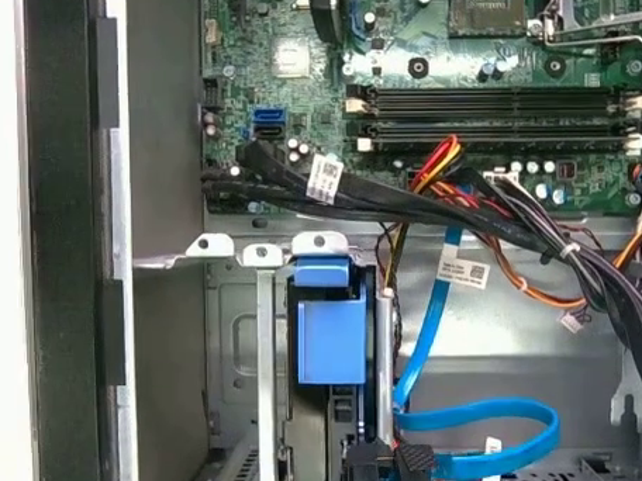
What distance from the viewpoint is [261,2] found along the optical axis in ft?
1.03

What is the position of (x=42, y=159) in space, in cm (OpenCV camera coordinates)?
(-7.8, -2.3, 16.2)

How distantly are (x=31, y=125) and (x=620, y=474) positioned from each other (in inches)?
13.14

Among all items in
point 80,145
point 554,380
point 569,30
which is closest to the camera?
point 80,145

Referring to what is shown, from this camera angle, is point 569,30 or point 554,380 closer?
point 569,30

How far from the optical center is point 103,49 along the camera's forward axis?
166 mm

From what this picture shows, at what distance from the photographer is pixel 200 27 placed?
12.33 inches

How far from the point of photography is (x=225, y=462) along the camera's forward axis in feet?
1.00

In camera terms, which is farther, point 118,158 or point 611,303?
point 611,303

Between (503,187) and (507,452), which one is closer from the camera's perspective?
(507,452)

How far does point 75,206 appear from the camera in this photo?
0.531 feet

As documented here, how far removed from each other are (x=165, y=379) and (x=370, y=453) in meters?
0.13

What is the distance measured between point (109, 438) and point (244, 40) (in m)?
0.23

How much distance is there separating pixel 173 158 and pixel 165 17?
0.06 meters

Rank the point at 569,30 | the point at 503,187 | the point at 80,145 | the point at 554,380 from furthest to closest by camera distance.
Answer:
the point at 554,380 > the point at 569,30 > the point at 503,187 > the point at 80,145

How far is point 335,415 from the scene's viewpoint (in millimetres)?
179

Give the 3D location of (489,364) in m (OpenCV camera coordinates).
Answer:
(0.100, 0.074, 0.323)

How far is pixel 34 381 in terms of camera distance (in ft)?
0.57

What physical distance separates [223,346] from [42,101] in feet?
0.65

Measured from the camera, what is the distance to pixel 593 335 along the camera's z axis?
0.32 meters

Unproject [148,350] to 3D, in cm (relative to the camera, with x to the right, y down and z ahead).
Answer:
(-7.1, 4.6, 23.4)

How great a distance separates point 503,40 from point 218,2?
0.520ft

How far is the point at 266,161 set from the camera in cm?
25.7
